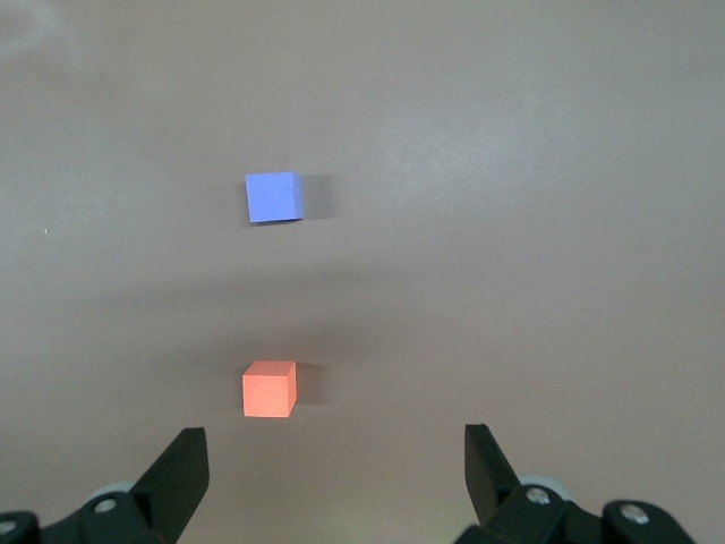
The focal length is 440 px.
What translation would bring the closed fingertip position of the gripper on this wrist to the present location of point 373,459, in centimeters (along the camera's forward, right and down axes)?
(50.8, 2.3, 22.6)

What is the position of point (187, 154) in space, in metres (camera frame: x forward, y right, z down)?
(0.609, -0.248, -0.166)

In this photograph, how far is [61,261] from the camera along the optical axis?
64.3 centimetres

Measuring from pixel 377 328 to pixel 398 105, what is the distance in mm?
309

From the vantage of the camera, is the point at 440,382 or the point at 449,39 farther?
the point at 440,382

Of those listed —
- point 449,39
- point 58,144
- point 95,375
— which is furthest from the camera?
point 95,375

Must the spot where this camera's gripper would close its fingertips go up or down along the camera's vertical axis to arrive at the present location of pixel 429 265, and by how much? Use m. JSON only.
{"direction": "up", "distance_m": 0.071}

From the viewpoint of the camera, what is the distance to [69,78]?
60.0cm

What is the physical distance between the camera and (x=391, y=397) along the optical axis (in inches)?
25.74

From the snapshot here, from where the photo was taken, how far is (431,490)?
0.675 meters

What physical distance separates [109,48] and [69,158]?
16.2cm

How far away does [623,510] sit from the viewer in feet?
0.317

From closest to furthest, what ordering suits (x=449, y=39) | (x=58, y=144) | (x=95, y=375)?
(x=449, y=39) → (x=58, y=144) → (x=95, y=375)

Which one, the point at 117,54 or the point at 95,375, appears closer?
the point at 117,54

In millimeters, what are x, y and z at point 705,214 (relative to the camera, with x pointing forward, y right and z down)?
(591, 462, -80)

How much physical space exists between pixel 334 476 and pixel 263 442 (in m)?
0.123

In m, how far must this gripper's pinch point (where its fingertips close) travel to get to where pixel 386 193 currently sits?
0.475

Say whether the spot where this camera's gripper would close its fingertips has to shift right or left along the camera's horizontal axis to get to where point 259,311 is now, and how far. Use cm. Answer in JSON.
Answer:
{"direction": "left", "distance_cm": 14.3}

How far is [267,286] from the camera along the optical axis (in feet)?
2.083

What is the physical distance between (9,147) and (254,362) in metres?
0.463

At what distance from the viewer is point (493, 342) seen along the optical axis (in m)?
0.633

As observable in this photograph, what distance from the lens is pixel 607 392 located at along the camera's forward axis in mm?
638

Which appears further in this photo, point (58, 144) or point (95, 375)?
point (95, 375)

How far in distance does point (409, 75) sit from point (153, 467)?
56.9 cm

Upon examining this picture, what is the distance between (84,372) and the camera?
2.200 feet

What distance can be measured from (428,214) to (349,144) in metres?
0.145

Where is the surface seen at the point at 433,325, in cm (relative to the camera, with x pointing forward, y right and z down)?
(63.3, 9.8, 7.5)
